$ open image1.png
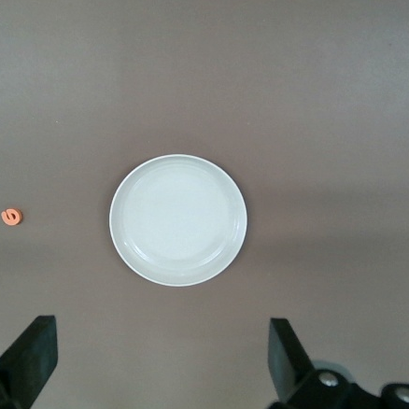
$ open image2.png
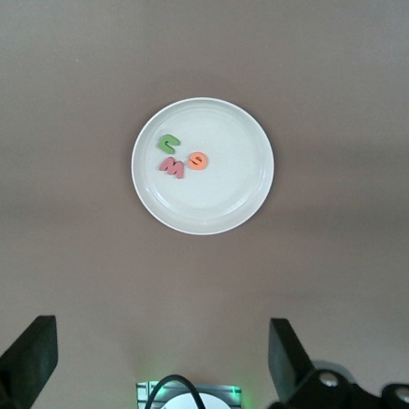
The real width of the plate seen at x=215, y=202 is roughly 199mm.
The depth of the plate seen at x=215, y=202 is 541mm.
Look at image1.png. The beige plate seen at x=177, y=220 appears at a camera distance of 542mm.
